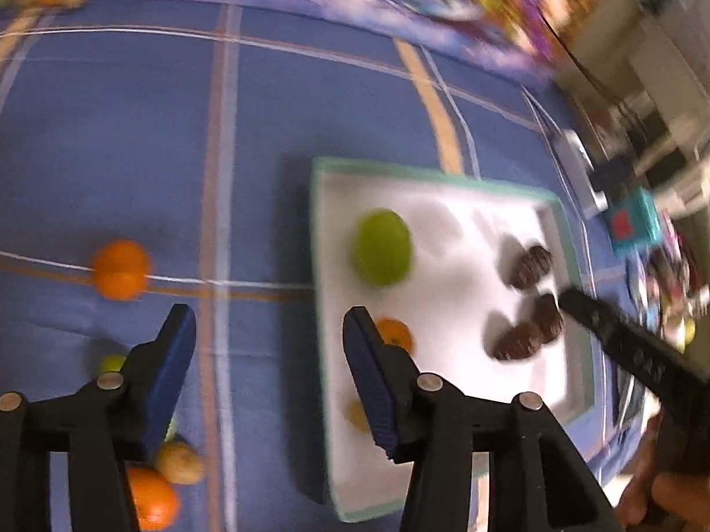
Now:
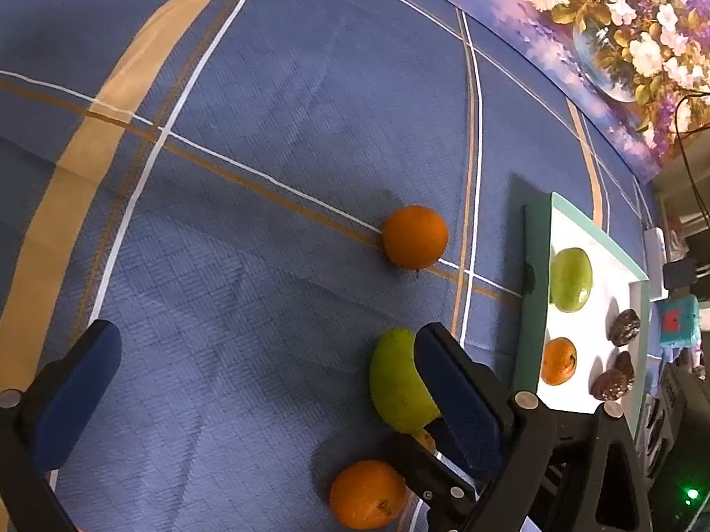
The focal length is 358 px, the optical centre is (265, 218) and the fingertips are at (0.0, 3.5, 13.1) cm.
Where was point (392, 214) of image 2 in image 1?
[96, 253]
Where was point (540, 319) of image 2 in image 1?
[319, 311]
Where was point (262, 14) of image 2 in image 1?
[13, 110]
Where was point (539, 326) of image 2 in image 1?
[319, 319]
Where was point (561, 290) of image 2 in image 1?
[367, 265]
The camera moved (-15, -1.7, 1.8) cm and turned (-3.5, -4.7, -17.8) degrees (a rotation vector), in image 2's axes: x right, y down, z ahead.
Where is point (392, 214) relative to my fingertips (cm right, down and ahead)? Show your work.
Same point in image 1: (96, 253)
Lens distortion: too large to triangulate
Depth ≈ 18.0 cm
Right of the camera ≈ 6.7 cm
Down from the camera ≈ -0.2 cm
Offset = (right, down, depth) - fingertips = (6.7, -0.2, 18.0) - (0.0, 3.5, 13.1) = (6.7, -3.7, 4.9) cm
Between the fingers? no
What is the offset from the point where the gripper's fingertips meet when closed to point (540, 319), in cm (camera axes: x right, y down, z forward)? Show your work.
Same point in image 1: (319, 311)
Lens distortion: too large to triangulate
Depth ≈ 17.8 cm
Right of the camera ≈ 18.3 cm
Down from the camera ≈ 6.7 cm
Offset = (right, down, depth) - fingertips = (18.3, 6.7, 17.8) - (0.0, 3.5, 13.1) = (18.3, 3.2, 4.7) cm
Between the fingers? no
